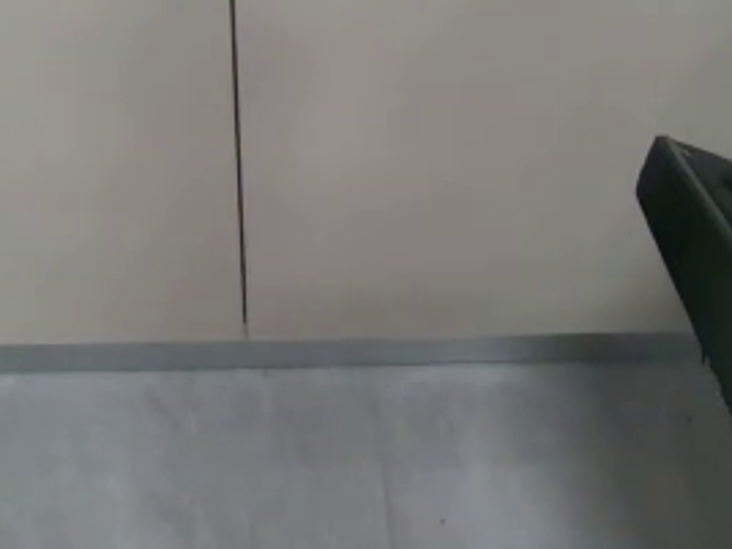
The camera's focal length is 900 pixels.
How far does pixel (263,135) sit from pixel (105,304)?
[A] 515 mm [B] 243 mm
B

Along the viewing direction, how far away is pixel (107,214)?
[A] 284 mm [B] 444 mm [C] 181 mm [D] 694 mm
D

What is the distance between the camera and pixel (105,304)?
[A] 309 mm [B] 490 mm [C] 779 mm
C

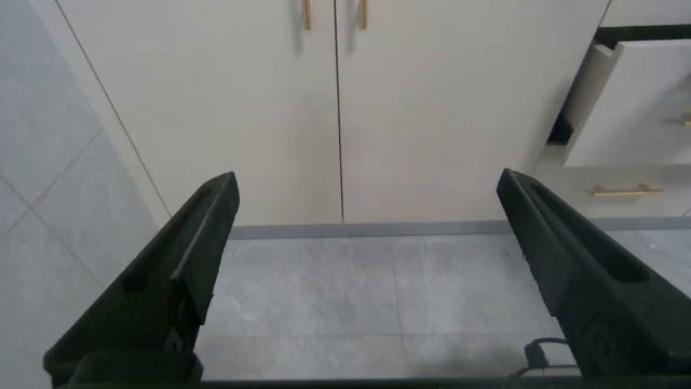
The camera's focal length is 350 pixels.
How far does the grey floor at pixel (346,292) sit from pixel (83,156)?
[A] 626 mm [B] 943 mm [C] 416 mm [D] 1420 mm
A

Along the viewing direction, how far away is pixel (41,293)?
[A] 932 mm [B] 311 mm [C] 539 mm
C

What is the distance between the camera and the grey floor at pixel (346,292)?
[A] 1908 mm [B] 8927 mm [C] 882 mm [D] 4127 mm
C

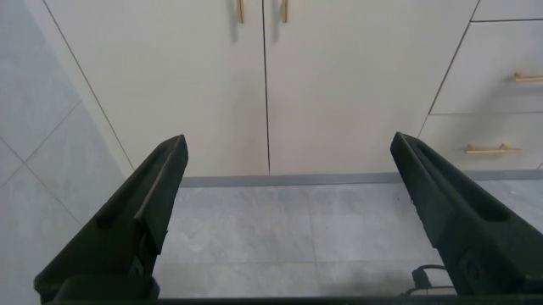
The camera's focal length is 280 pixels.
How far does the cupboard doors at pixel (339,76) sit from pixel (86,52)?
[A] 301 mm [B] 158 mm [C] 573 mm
C

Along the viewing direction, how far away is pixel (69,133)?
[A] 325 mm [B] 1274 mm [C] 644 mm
C

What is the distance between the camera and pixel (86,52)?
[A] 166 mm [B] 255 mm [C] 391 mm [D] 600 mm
D

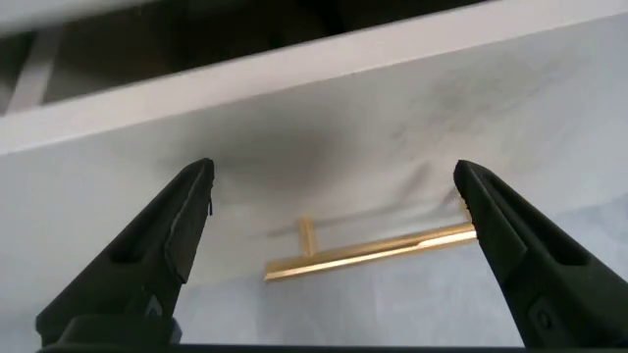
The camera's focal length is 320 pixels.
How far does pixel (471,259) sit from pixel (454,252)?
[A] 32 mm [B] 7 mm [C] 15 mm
A

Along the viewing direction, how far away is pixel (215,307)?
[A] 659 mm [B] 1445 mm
A

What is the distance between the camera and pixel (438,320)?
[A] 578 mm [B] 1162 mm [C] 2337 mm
A

